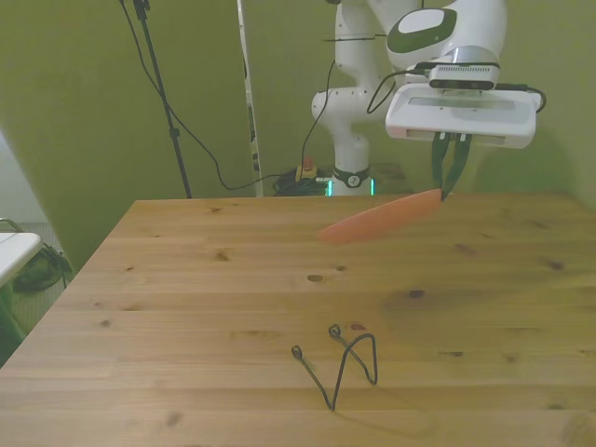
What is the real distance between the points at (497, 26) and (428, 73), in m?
0.115
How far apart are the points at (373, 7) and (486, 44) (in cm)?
29.8
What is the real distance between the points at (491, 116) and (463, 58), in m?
0.094
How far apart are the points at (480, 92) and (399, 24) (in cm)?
17.8
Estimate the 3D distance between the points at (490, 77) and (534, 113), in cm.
7.6
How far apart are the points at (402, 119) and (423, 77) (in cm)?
6.8
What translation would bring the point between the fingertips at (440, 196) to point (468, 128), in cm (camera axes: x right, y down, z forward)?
4.0, -9.2, 0.2
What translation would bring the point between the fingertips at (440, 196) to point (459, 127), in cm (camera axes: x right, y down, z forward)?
3.0, -9.6, 0.8
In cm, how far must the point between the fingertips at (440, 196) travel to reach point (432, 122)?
10.9
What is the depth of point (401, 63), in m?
0.584
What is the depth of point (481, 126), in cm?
48.6
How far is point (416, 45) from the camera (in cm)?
55.2
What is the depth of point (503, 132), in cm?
47.6
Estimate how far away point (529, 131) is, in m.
0.464
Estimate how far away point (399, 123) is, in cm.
53.0
